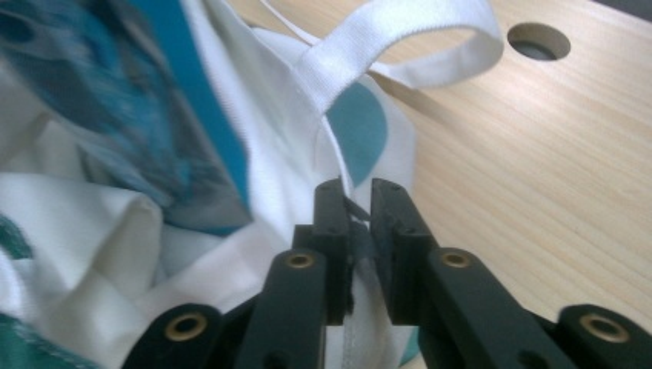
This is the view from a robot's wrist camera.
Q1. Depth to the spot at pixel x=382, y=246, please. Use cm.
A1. 8.5 cm

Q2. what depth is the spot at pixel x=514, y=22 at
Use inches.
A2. 11.2 in

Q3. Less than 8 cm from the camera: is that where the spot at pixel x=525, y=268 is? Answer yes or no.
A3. No

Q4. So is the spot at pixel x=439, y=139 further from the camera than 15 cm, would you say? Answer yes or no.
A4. Yes

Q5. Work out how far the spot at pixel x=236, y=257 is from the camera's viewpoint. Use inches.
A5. 7.4 in

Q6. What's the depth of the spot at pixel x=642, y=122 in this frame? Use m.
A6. 0.229 m

